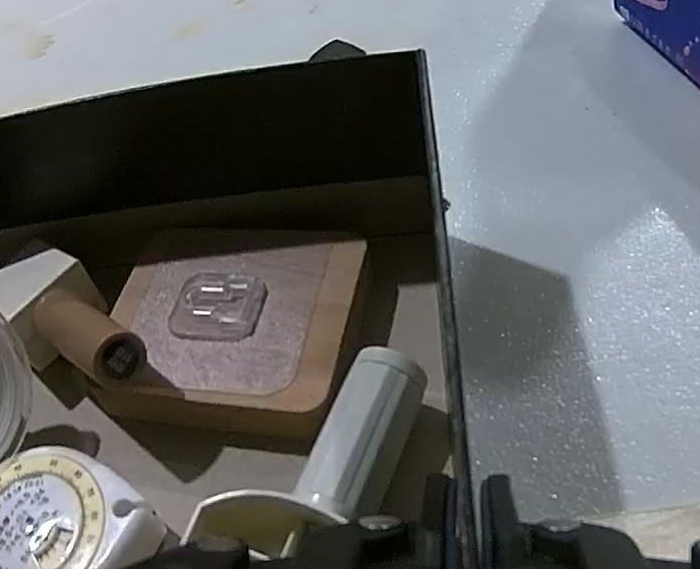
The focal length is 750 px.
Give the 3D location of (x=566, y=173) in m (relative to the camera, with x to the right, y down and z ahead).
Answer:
(0.076, -0.040, 0.255)

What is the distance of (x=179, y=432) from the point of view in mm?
203

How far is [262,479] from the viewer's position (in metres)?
0.19

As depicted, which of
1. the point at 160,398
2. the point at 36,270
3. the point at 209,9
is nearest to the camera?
the point at 160,398

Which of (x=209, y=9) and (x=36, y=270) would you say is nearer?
(x=36, y=270)

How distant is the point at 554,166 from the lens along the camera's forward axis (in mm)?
258

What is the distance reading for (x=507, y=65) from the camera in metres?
0.31

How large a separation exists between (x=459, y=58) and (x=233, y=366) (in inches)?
7.32

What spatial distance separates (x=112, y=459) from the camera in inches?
7.92

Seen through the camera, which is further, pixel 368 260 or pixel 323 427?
pixel 368 260

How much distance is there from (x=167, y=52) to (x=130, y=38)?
1.49 inches

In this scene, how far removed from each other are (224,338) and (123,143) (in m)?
0.07

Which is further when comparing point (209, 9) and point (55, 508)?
point (209, 9)

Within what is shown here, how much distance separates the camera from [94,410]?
0.21 meters

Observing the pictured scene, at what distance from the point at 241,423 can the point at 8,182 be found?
11.6 cm

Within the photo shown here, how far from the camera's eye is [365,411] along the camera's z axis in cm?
17.4

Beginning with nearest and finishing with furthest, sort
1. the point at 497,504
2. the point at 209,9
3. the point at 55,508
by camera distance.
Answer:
the point at 497,504 < the point at 55,508 < the point at 209,9

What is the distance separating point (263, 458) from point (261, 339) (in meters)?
0.03

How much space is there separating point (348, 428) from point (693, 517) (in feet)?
0.28

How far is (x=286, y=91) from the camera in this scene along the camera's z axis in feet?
0.68

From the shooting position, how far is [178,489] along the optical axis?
192 mm

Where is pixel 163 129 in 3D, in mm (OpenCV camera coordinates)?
(-57, -46, 216)

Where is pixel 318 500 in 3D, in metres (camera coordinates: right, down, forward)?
(-0.008, 0.047, 0.160)
